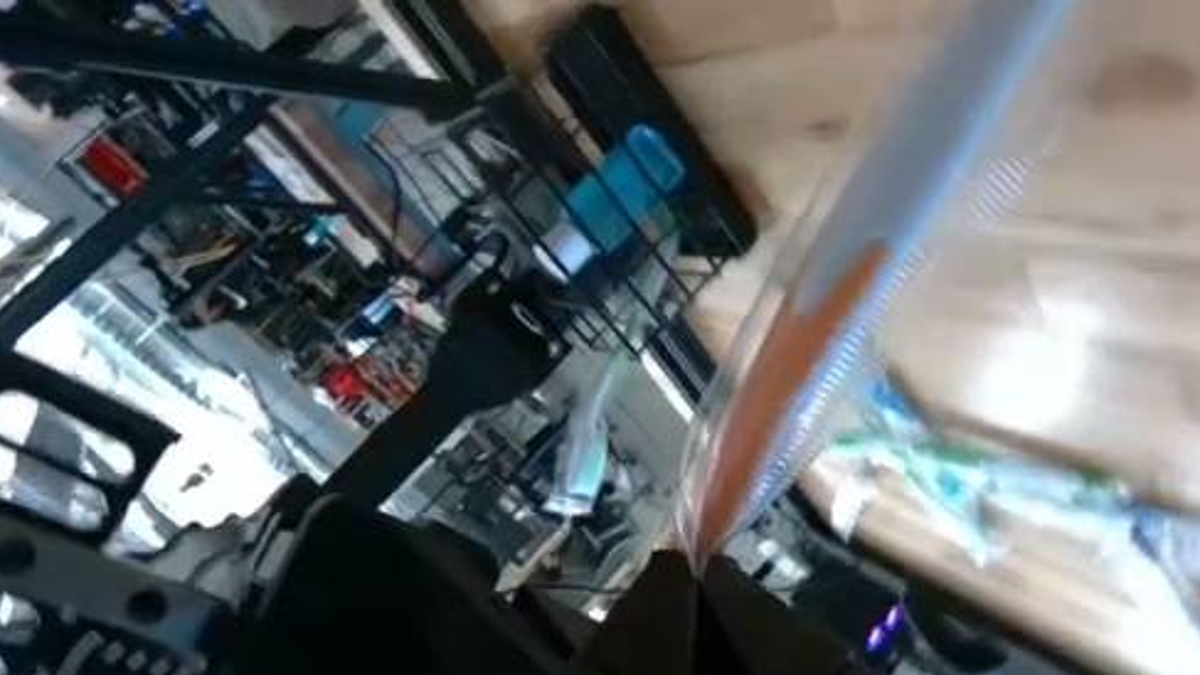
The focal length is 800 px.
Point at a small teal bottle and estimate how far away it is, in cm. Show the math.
Position in the image: (614, 198)
Edges: (545, 269), (668, 145)
Apparent size = √((668 - 545)² + (269 - 145)²) = 175 px
Actual size ≈ 9.1 cm
Depth = focal length × actual size / apparent size = 800 × 9.1 / 175 = 41.6 cm
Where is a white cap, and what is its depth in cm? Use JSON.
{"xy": [565, 247], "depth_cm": 42.5}
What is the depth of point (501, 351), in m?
0.57
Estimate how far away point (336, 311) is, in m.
3.46
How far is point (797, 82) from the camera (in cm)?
32.4
